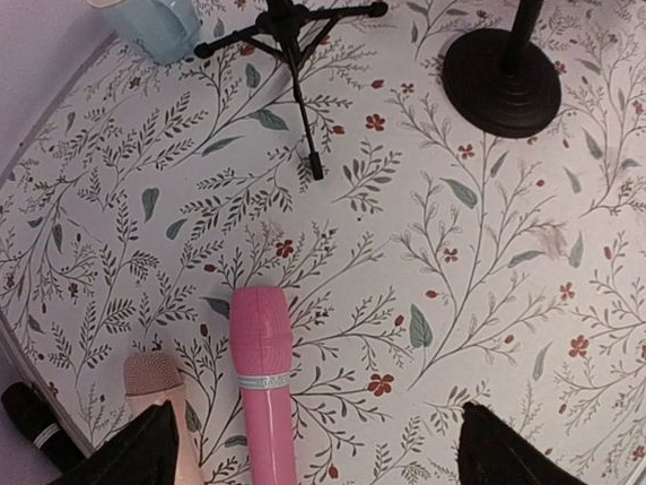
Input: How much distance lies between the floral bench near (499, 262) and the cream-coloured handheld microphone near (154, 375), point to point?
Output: 0.273 metres or so.
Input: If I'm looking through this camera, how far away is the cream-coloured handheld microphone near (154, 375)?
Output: Estimated at 0.252 metres.
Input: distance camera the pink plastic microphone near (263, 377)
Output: 0.243 metres from the camera.
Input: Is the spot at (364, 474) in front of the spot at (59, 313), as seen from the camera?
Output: Yes
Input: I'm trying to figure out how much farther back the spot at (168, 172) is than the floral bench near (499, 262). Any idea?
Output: 0.049 metres.
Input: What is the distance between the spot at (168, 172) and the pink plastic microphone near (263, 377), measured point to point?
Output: The distance is about 0.199 metres.
